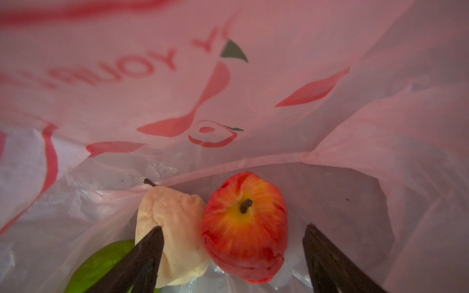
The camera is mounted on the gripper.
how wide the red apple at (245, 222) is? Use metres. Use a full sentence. The breadth of the red apple at (245, 222) is about 0.064 metres.
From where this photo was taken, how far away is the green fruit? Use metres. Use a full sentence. The range from the camera to the green fruit is 0.145 metres.
